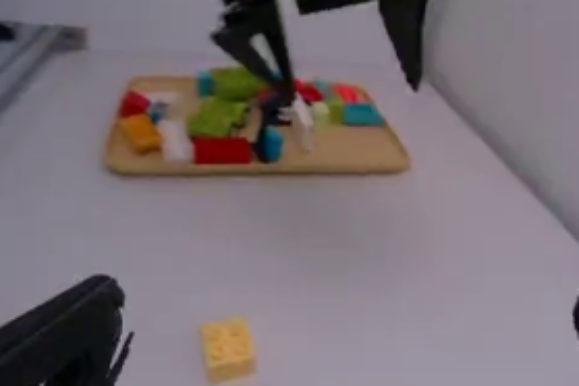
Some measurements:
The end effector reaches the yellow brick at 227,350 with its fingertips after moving 3.5 inches left, 8.7 inches down and 6.5 inches forward.
